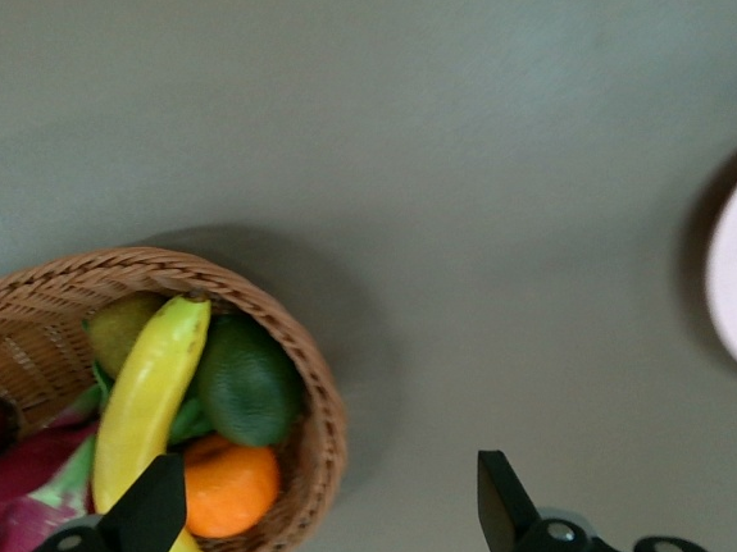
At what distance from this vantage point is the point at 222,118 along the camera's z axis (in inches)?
13.03

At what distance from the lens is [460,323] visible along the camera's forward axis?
1.175 ft

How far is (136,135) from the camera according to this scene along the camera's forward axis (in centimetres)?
33.4

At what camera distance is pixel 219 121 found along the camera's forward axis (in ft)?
1.087

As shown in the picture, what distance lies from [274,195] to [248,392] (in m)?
0.134

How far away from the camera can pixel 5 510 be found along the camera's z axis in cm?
29.8

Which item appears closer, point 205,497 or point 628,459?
point 205,497

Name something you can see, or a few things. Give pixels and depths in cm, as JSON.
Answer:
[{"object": "banana", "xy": [145, 400], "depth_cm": 27.8}]

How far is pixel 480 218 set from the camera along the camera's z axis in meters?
0.341

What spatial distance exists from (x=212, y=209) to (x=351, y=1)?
0.163m

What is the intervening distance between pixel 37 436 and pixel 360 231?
0.267 meters

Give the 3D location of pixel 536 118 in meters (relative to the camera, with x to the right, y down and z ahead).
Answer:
(0.110, -0.103, 0.325)

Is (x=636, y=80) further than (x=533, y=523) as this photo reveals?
Yes

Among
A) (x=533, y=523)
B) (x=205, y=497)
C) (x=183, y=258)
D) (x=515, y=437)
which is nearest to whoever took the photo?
(x=533, y=523)

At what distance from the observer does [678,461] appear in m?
0.378

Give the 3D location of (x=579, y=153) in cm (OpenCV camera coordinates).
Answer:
(14.0, -8.2, 32.9)

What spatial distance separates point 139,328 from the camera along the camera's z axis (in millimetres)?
303

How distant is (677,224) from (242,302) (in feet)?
0.957
